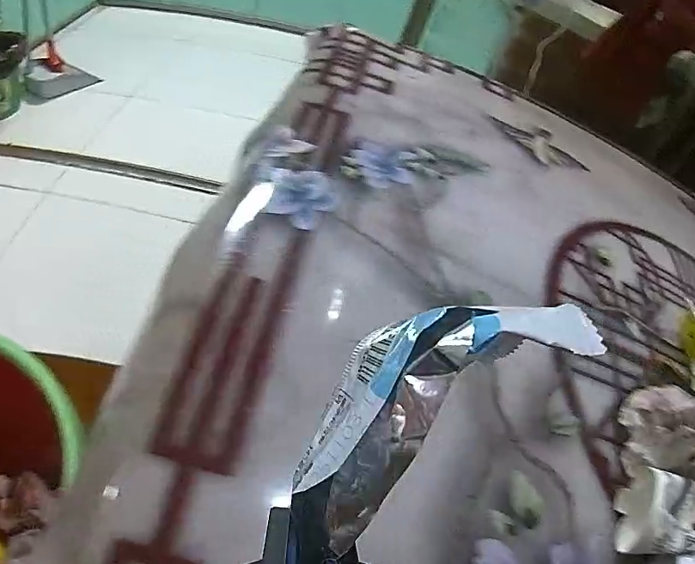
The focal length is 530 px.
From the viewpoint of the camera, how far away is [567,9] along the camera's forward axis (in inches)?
38.35

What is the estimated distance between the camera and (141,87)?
178.5cm

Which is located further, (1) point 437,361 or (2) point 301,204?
(2) point 301,204

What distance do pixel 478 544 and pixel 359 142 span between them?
33.1cm

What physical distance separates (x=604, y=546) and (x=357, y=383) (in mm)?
255

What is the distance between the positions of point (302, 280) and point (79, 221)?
46.60 inches

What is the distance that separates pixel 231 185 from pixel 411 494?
252 millimetres

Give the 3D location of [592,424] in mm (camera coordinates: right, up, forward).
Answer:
(165, -88, 315)

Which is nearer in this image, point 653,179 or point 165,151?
point 653,179

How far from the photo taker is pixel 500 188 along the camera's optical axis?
0.47 meters

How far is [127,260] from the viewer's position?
1.23 metres

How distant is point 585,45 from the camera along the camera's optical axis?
0.99m

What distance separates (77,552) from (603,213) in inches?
21.48

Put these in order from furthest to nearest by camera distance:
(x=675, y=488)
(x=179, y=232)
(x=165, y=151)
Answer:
(x=165, y=151)
(x=179, y=232)
(x=675, y=488)

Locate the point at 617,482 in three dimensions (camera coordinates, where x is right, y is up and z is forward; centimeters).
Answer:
(17.8, -12.0, 29.1)

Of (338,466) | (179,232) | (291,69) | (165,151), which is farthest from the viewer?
(291,69)

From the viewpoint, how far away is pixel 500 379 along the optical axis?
0.31 meters

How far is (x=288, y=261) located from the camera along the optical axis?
0.33 meters

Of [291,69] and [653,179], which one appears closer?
[653,179]

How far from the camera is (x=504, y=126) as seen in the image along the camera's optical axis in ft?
1.86

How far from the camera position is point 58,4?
193.5 cm

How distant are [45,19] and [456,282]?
7.158 ft

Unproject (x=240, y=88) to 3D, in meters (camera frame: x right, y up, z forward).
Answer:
(-0.392, 0.761, 1.922)
